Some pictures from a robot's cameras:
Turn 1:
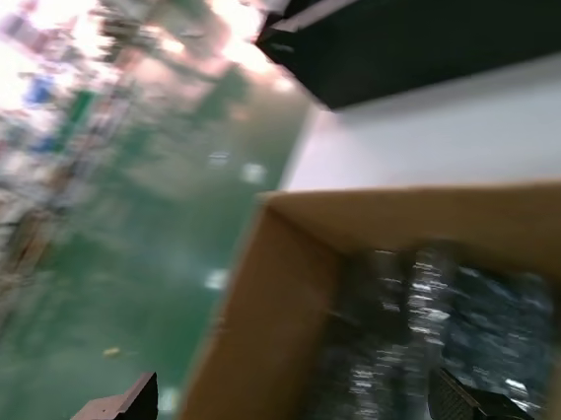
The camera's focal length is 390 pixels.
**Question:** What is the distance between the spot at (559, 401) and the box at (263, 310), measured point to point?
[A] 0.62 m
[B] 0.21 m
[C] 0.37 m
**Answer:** B

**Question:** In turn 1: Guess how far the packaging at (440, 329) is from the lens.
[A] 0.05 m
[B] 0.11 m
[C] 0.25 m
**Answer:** C

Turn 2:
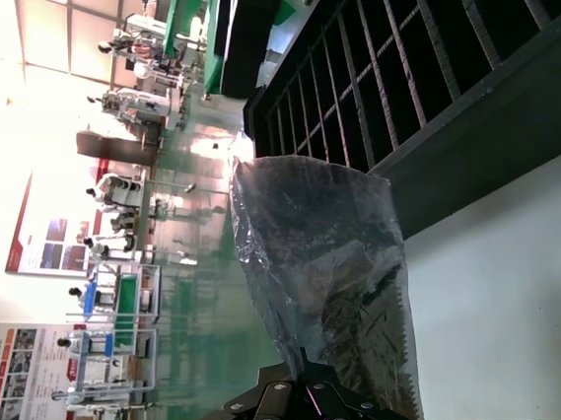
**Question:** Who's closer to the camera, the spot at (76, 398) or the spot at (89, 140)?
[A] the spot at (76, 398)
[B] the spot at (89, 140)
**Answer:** A

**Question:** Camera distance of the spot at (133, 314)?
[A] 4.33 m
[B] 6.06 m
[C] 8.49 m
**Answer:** B

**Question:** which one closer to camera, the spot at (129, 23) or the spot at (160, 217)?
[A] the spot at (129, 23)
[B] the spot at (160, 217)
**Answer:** A

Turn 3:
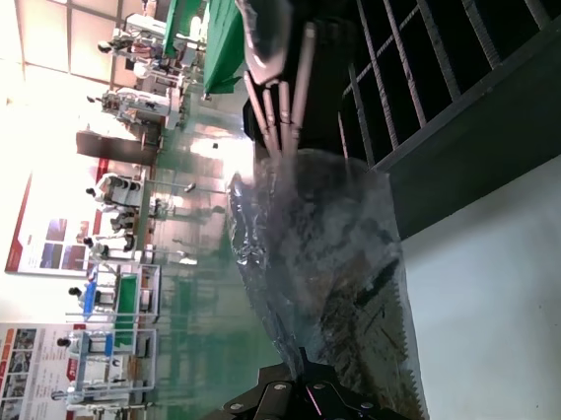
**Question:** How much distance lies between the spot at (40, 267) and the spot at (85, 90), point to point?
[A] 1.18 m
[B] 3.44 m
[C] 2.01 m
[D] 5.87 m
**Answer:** B

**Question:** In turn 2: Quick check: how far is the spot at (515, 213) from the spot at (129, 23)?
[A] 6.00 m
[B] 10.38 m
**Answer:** A

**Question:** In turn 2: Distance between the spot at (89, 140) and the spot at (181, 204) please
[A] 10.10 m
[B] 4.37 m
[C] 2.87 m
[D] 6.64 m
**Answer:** C

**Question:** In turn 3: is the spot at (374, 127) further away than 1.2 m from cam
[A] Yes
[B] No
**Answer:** B

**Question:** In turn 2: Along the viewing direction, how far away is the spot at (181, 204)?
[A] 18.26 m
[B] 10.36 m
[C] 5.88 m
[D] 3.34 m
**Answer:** C

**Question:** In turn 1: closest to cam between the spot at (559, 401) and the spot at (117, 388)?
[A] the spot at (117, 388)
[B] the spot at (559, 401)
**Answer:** B

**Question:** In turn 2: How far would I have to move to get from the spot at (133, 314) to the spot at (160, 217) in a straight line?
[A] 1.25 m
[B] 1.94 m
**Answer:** B

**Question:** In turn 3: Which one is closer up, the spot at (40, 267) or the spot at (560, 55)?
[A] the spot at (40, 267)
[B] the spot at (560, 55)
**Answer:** B

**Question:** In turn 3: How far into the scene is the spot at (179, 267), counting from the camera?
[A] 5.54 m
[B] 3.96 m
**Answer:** A

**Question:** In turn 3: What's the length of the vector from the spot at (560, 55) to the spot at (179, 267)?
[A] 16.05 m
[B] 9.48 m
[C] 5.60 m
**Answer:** C

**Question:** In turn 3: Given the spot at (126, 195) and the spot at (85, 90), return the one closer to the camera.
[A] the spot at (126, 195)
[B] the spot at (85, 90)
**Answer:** A

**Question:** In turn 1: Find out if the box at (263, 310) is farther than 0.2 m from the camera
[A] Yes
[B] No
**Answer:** A

